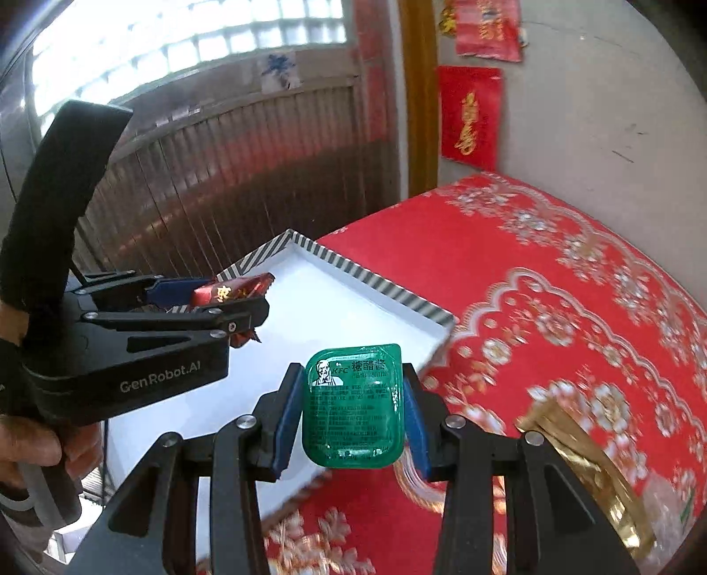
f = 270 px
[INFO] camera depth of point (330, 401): 10.7 cm
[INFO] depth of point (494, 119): 43.4 cm
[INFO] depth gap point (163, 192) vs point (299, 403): 26.1 cm
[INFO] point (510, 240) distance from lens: 32.8 cm
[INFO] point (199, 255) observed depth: 46.8 cm
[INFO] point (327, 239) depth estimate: 36.2 cm
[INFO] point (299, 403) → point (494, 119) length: 63.8 cm
